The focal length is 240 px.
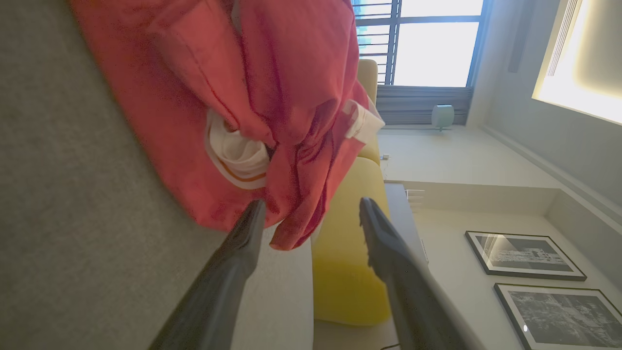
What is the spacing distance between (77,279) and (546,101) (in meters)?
3.485

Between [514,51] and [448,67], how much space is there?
79.0cm

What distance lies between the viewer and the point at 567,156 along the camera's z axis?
2.109 m

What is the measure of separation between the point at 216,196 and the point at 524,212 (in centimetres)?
274.5

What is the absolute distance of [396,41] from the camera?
342.5cm

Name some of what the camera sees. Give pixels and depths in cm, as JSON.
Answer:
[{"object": "garment", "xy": [253, 97], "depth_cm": 14.1}]

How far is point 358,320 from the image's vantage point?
0.944 meters

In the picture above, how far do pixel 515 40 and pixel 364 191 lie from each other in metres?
3.315

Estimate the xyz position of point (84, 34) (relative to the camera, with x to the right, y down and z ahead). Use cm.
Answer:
(-9.2, -6.1, 9.0)

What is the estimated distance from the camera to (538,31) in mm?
2473

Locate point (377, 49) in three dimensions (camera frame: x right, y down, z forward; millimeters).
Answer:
(983, -2032, 3524)

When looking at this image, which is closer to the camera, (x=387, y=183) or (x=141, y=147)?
(x=141, y=147)

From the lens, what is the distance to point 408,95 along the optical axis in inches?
139.61

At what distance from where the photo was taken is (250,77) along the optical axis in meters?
0.138

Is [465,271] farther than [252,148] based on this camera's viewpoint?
Yes

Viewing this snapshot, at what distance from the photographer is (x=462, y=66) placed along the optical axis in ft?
11.264

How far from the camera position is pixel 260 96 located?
14.3cm

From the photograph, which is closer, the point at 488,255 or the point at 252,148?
the point at 252,148
